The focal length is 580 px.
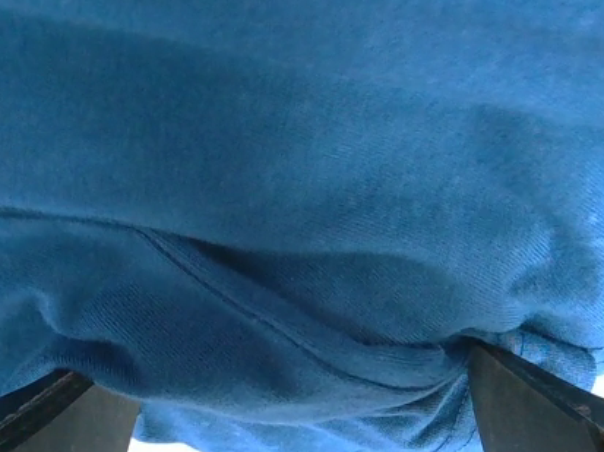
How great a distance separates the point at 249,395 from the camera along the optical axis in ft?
0.435

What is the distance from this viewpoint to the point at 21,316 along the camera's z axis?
0.131 m

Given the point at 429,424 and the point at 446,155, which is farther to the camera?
the point at 429,424

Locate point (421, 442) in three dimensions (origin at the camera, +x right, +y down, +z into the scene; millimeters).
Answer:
(33, 60, 154)

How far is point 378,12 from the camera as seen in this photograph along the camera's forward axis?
9.3 centimetres

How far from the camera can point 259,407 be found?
13.5 cm

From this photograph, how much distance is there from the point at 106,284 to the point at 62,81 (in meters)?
0.045

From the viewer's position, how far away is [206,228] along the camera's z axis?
0.120 meters

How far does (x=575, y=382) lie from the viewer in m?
0.136

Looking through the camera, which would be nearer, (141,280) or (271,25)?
(271,25)

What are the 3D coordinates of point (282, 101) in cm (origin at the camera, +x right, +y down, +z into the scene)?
(-0.3, -2.2, 10.5)

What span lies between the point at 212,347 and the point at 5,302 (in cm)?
4.7

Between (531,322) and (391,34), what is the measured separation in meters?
0.077

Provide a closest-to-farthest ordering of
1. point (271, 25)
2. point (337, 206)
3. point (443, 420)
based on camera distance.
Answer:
point (271, 25), point (337, 206), point (443, 420)

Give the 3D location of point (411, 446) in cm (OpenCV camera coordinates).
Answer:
(3.1, 6.2, 15.5)

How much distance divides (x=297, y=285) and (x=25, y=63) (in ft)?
0.224

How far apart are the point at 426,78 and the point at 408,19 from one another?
0.011 m

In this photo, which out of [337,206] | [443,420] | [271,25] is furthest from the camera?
[443,420]

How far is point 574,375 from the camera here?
13.6cm

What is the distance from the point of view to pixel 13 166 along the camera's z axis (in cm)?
11.1

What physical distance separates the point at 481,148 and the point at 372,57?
0.029 m

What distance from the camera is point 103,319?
12.7 centimetres

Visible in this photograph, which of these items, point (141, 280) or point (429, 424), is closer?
point (141, 280)
